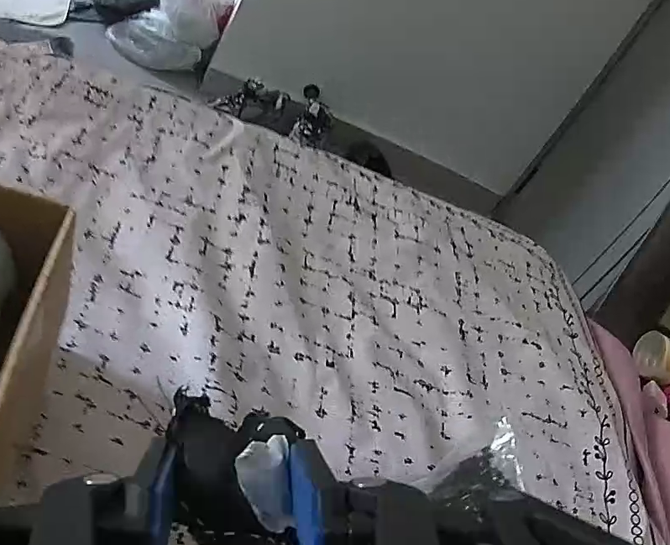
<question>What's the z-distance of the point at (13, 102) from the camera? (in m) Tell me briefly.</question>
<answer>It's 0.45 meters away.</answer>
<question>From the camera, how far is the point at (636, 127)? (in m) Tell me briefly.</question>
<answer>Maybe 1.31 meters.</answer>
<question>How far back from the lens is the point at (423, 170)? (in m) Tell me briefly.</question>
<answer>It's 1.62 meters away.</answer>
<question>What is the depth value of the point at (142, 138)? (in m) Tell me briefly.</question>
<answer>Roughly 0.50 meters from the viewpoint.</answer>
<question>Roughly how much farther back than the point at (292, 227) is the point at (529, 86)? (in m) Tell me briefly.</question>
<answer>Roughly 0.99 meters.</answer>
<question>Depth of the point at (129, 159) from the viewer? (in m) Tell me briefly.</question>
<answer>0.48 meters, roughly.</answer>
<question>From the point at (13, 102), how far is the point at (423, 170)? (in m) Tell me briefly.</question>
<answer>Straight line: 1.27 meters.</answer>
